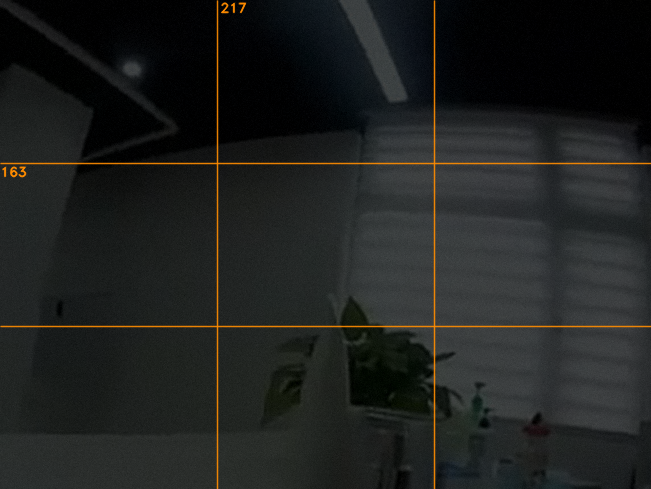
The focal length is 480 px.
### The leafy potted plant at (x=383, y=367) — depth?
About 0.92 meters

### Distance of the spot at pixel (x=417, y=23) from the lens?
About 2.39 meters

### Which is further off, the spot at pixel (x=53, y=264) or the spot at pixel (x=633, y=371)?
The spot at pixel (x=53, y=264)

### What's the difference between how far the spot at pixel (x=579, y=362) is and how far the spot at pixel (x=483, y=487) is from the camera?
About 1.29 meters

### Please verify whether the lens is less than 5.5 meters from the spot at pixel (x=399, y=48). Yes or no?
Yes

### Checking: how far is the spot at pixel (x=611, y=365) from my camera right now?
About 2.09 meters

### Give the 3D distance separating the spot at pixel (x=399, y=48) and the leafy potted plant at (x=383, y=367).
About 2.18 meters

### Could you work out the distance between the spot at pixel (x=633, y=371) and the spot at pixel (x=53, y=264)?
About 3.93 meters

